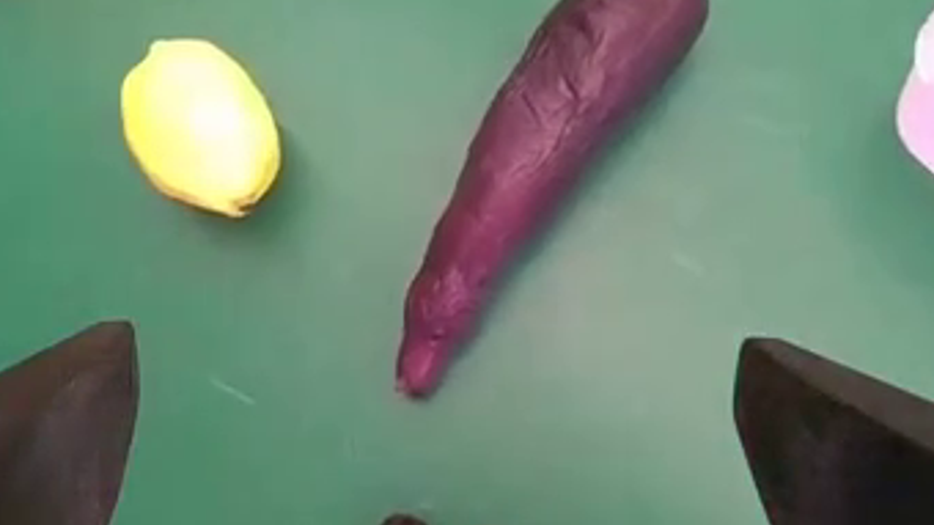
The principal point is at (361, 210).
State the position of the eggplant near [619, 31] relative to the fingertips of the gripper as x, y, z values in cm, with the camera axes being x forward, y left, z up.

(16.6, -6.8, 7.4)

